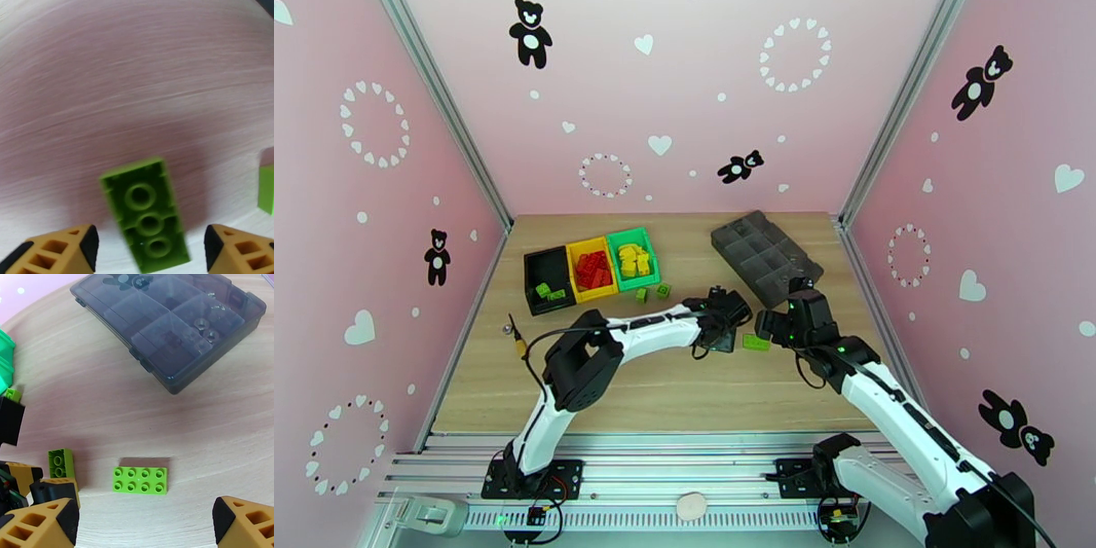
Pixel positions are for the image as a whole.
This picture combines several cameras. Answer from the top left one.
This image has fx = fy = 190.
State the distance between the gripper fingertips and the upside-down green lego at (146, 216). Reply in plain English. Straight-line range from the fingertips to the upside-down green lego at (146, 216): 1.0 centimetres.
